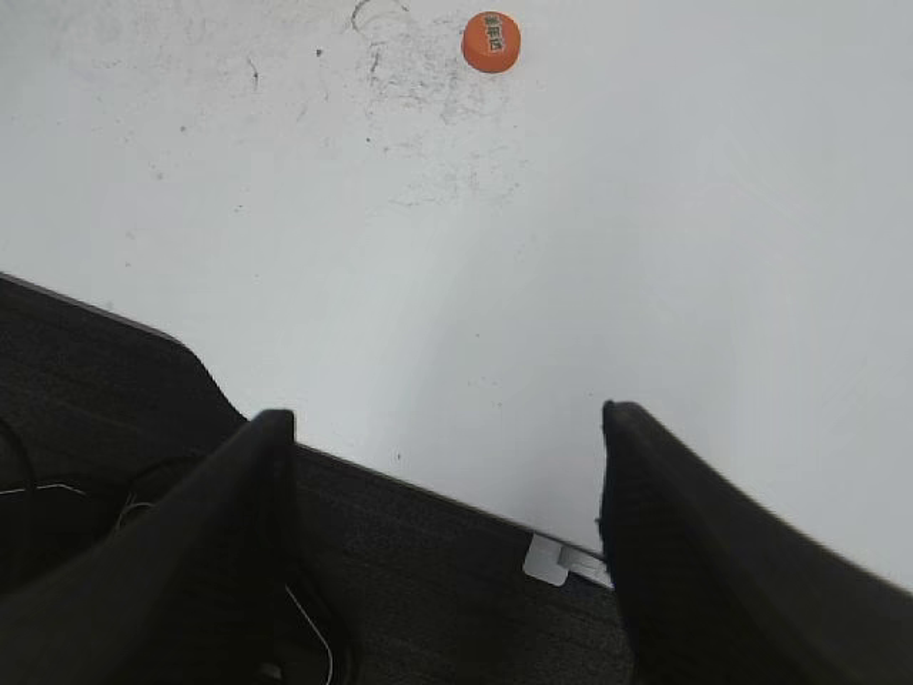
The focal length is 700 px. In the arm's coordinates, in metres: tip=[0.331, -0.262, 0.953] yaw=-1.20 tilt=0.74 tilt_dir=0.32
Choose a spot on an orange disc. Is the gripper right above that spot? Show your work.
Orange disc: pixel (492, 34)
Where the gripper would land: (410, 534)
Error right in the picture ~ 0.034 m
Error up in the picture ~ 0.230 m
Picture right, in the arm's axes = (cos(yaw), sin(yaw)) = (cos(-1.20), sin(-1.20)) = (0.362, -0.932)
Picture up, in the arm's axes = (-sin(yaw), cos(yaw)) = (0.932, 0.362)
Move = error right * picture right + error up * picture up = 0.034 * (0.362, -0.932) + 0.230 * (0.932, 0.362) = (0.227, 0.052) m
Goal = tip + move = (0.331, -0.262) + (0.227, 0.052) = (0.558, -0.210) m
Distance to move = sqrt(0.227**2 + 0.052**2) = 0.233 m
Lined up (within 0.02 m)? 0.233 >= 0.02, so no
